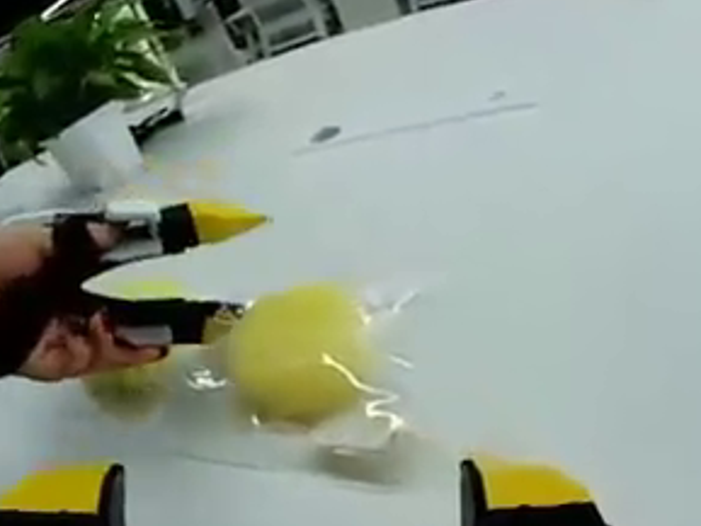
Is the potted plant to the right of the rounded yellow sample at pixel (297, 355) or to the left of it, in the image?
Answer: left
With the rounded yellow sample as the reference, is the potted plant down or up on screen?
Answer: up
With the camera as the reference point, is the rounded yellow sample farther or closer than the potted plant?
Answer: closer
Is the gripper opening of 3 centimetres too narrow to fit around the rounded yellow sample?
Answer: Yes.
